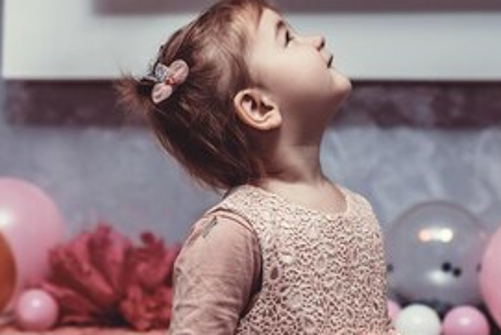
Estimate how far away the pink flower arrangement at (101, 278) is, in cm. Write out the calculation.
Opposite edges: (42, 281), (172, 281)
True size ≈ 25.9 cm
Size in the image = 172 - 42 = 130 px
Focal length ≈ 1110 px
Depth = focal length × true size / size in the image = 1110 × 25.9 / 130 = 221.1 cm
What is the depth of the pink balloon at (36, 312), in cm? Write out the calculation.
Opposite edges: (12, 310), (59, 310)
True size ≈ 9.4 cm
Size in the image = 59 - 12 = 47 px
Depth = focal length × true size / size in the image = 1110 × 9.4 / 47 = 222.0 cm
